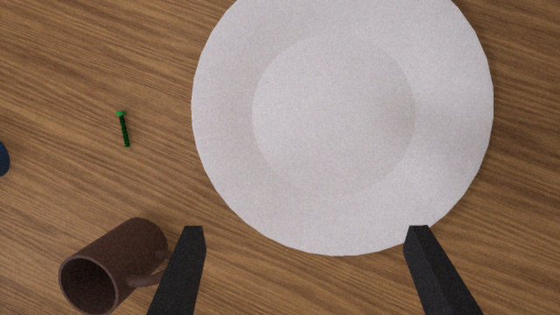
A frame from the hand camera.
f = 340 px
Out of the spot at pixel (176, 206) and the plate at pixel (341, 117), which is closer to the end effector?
the plate

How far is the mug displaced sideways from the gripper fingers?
left by 16.3 cm

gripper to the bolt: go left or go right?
left

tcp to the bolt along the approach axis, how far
22.2 cm

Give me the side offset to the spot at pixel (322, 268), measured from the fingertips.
right by 3.5 cm

